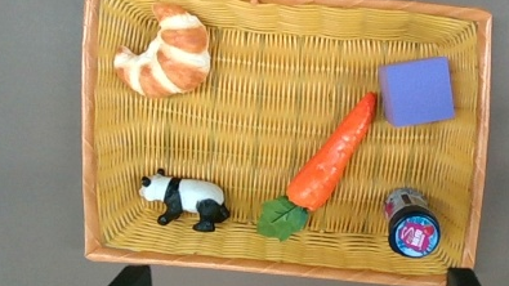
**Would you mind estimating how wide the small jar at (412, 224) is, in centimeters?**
around 4.5 centimeters

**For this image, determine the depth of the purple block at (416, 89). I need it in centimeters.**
around 48.3 centimeters

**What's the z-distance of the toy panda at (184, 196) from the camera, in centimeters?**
around 52.4 centimeters

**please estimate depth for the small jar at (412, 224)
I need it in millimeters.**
around 473 millimeters

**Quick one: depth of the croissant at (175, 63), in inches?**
around 19.4 inches

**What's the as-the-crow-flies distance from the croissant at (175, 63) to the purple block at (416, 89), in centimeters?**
around 23.8 centimeters

